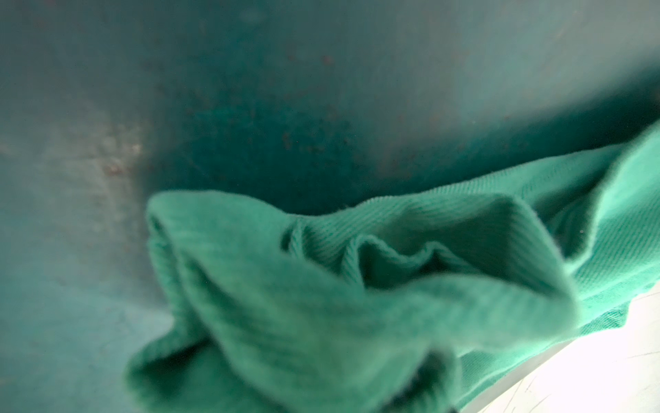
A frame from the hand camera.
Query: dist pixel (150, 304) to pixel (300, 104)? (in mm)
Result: 78 millimeters
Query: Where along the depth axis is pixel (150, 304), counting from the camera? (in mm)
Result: 77 millimeters
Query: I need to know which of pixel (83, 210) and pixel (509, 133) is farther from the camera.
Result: Pixel (509, 133)
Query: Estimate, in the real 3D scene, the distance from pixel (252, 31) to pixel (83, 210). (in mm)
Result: 58 millimeters
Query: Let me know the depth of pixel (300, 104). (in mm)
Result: 61 millimeters
